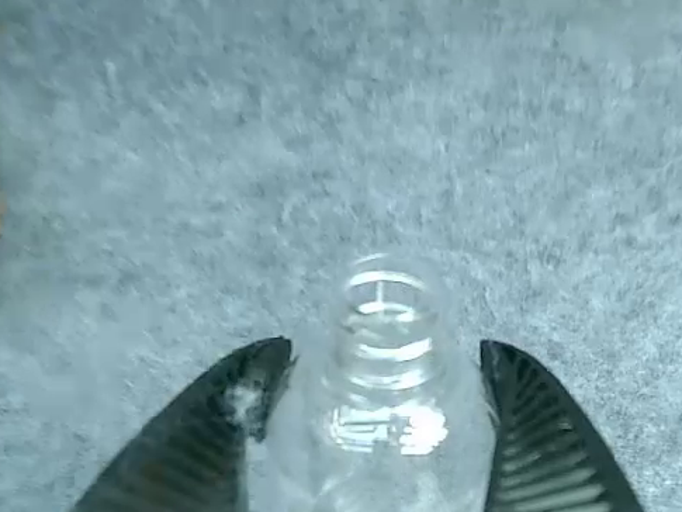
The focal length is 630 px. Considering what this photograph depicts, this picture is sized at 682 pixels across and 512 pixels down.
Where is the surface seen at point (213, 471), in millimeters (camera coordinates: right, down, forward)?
(-18, 30, 91)

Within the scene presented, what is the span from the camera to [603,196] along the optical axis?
206mm

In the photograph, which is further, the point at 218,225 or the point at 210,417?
the point at 218,225

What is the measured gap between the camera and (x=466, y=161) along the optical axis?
0.670 ft

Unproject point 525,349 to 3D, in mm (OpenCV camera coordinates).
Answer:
(66, 33, 224)

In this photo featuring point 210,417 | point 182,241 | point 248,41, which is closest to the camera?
point 210,417

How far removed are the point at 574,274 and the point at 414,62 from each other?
9.1cm

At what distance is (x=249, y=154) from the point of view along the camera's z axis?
206 mm

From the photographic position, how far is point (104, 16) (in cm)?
19.5

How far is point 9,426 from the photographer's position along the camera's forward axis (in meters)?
0.240

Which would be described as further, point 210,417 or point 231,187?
point 231,187

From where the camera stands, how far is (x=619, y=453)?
0.234 metres

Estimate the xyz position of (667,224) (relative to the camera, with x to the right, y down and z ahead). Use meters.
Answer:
(0.110, -0.011, 0.208)

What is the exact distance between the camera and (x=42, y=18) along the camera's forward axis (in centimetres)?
19.7

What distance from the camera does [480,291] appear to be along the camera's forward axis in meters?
0.218

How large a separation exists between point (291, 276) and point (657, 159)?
12.8 cm

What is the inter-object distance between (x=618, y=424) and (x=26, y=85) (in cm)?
23.3

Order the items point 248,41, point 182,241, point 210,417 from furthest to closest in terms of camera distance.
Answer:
point 182,241, point 248,41, point 210,417

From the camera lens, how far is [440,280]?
21.7cm

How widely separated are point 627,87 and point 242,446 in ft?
0.540

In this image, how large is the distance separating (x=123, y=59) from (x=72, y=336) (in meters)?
0.097

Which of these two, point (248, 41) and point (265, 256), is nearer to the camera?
point (248, 41)

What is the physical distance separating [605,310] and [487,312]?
42 millimetres
